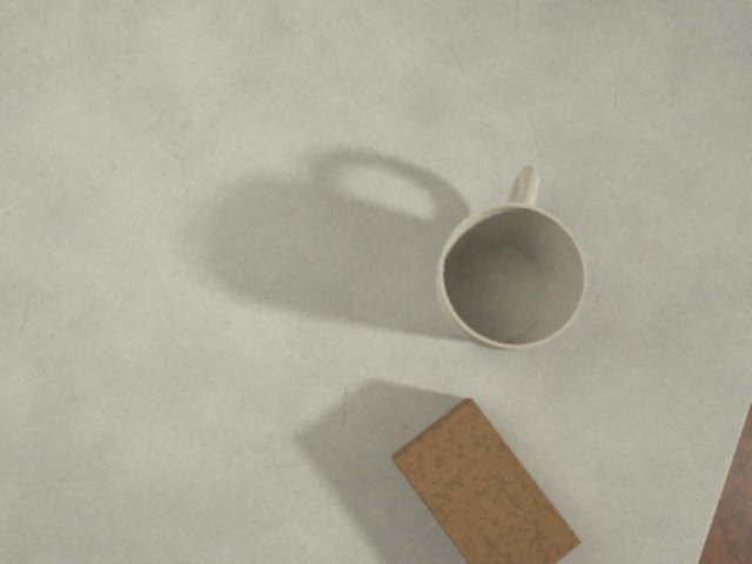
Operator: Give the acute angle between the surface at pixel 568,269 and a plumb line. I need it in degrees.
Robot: 3 degrees
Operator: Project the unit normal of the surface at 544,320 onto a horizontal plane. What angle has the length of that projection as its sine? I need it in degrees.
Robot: 81 degrees
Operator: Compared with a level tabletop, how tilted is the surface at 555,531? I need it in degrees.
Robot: 0 degrees
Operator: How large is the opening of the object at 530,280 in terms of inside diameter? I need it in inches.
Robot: 2.8 in
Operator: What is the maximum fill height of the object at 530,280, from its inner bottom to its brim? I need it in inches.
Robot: 2.3 in
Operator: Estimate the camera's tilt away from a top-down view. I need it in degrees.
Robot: 10 degrees
